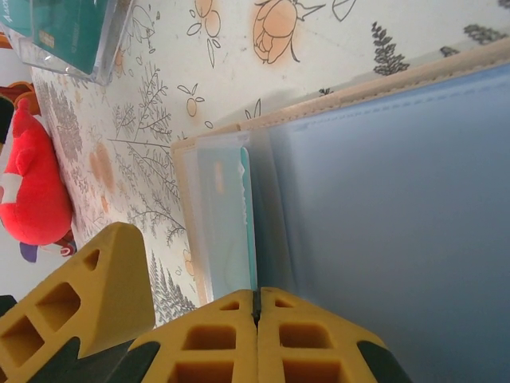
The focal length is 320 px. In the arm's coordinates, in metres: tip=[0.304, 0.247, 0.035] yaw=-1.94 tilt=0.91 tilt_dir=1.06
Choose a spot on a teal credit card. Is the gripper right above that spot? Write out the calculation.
Teal credit card: pixel (68, 27)
Going straight down, the gripper lands at: (304, 280)
Error right in the picture ≈ -0.161 m
Error up in the picture ≈ 0.092 m
Picture right, in the arm's axes = (cos(yaw), sin(yaw)) = (cos(-1.94), sin(-1.94)) = (-0.361, -0.933)
Picture up, in the arm's axes = (-sin(yaw), cos(yaw)) = (0.933, -0.361)
Move = error right · picture right + error up · picture up = -0.161 · (-0.361, -0.933) + 0.092 · (0.933, -0.361) = (0.144, 0.117) m
Goal = tip + move = (0.304, 0.247) + (0.144, 0.117) = (0.448, 0.364) m
Length of the move = √(0.144² + 0.117²) = 0.186 m
Lined up (within 0.02 m)? 0.186 ≥ 0.02, so no
